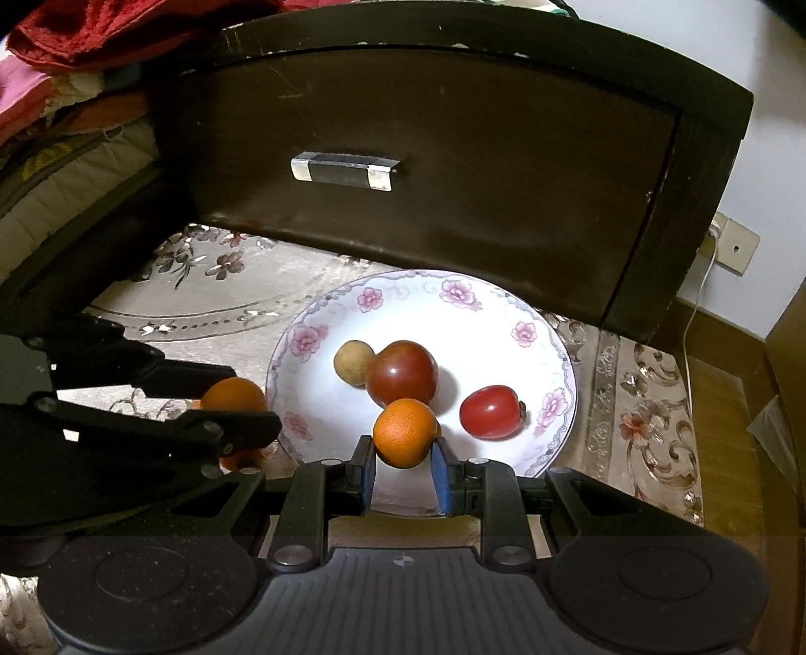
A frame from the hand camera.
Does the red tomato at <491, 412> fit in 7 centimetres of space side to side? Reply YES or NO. YES.
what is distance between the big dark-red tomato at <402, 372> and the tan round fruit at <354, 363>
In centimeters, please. 3.8 centimetres.
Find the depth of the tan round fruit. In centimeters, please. 22.6 centimetres.
